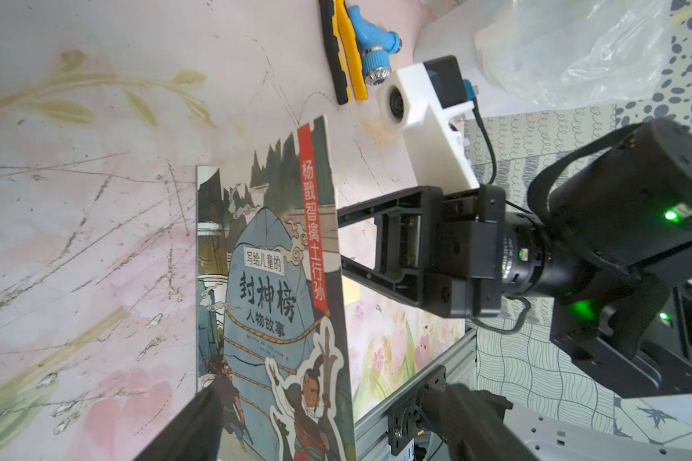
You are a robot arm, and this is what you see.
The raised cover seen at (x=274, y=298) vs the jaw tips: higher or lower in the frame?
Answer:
Higher.
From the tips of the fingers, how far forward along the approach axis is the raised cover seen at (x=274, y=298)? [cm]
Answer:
7.6 cm.
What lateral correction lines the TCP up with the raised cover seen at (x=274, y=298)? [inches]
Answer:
Left: 1.4 in.
